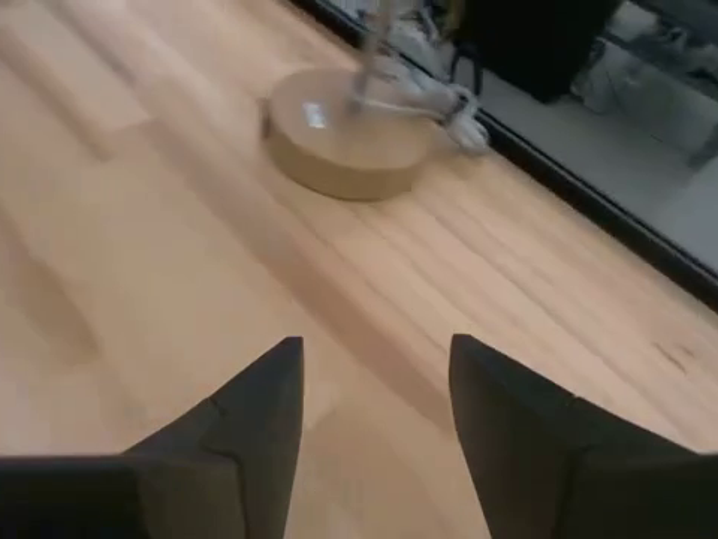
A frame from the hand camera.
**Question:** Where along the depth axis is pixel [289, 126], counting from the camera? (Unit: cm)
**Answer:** 37.1cm

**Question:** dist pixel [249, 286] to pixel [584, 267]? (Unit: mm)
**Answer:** 272mm

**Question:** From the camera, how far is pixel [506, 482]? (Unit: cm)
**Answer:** 8.1cm

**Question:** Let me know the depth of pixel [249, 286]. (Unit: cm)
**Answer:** 31.2cm

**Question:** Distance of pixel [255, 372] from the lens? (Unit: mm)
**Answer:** 82mm

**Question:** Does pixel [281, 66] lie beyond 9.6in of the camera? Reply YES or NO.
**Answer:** YES

